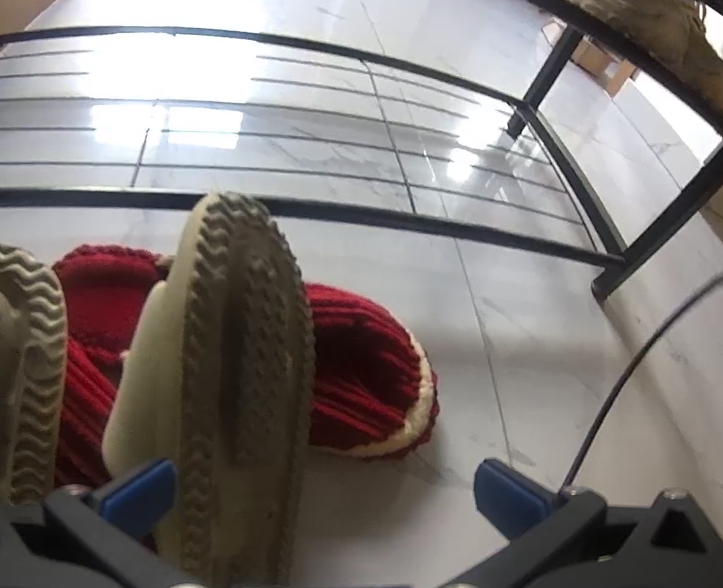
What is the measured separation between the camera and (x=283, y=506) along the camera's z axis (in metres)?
0.200

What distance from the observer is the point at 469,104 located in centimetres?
64.2

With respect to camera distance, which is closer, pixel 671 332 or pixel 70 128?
pixel 70 128

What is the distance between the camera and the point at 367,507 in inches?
10.27

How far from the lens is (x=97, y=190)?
0.910 feet

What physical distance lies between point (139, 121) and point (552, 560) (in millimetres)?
468

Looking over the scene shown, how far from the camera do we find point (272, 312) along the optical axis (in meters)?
0.194

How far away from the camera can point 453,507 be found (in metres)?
0.280

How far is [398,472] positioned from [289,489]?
9.8 centimetres

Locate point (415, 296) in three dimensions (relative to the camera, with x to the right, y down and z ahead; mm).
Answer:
(44, 2, 375)

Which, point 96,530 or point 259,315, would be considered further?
point 259,315

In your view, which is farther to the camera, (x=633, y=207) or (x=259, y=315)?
(x=633, y=207)

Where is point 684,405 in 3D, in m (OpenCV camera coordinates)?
(0.388, 0.116, 0.439)

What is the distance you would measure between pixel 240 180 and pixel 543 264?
0.316 meters

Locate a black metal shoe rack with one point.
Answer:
(278, 208)

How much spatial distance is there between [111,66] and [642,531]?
0.601 meters

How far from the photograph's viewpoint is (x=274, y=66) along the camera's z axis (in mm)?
531

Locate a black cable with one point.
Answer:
(629, 370)

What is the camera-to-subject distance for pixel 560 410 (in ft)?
1.188
